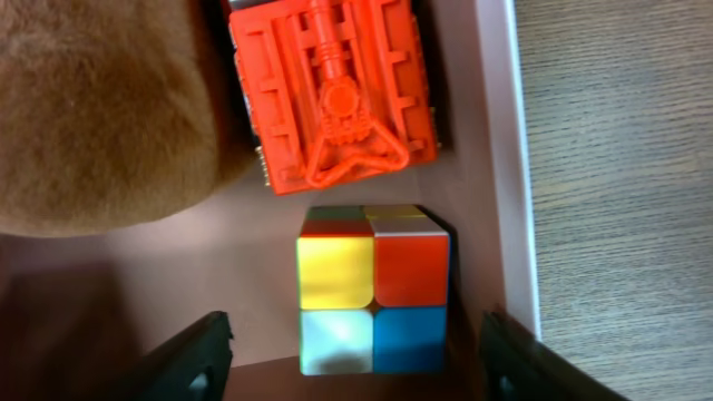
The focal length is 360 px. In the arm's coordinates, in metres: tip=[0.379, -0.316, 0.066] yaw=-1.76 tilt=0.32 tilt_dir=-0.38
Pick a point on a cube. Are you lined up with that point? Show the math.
Cube: pixel (372, 248)
Going straight down, the gripper lands at: (350, 298)
Offset right in the picture ≈ 0.007 m
Offset up in the picture ≈ 0.016 m
Picture right, in the arm's axes = (cos(yaw), sin(yaw)) = (cos(-1.76), sin(-1.76)) = (-0.188, -0.982)
Picture up, in the arm's axes = (-sin(yaw), cos(yaw)) = (0.982, -0.188)
Move = offset right * picture right + offset up * picture up = 0.007 * (-0.188, -0.982) + 0.016 * (0.982, -0.188) = (0.014, -0.010) m
Goal = tip + move = (0.379, -0.316) + (0.014, -0.010) = (0.393, -0.326) m
Distance to move = sqrt(0.014^2 + (-0.010)^2) = 0.017 m
Lined up (within 0.02 m)? 0.017 < 0.02, so yes
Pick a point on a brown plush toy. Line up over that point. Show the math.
Brown plush toy: pixel (125, 140)
Going straight down, the gripper lands at: (350, 298)
Offset right in the picture ≈ -0.056 m
Offset up in the picture ≈ 0.048 m
Picture right, in the arm's axes = (cos(yaw), sin(yaw)) = (cos(-1.76), sin(-1.76)) = (-0.188, -0.982)
Picture up, in the arm's axes = (-sin(yaw), cos(yaw)) = (0.982, -0.188)
Move = offset right * picture right + offset up * picture up = -0.056 * (-0.188, -0.982) + 0.048 * (0.982, -0.188) = (0.058, 0.046) m
Goal = tip + move = (0.379, -0.316) + (0.058, 0.046) = (0.437, -0.270) m
Distance to move = sqrt(0.058^2 + 0.046^2) = 0.074 m
Lined up before moving (within 0.02 m)? 0.074 >= 0.02, so no
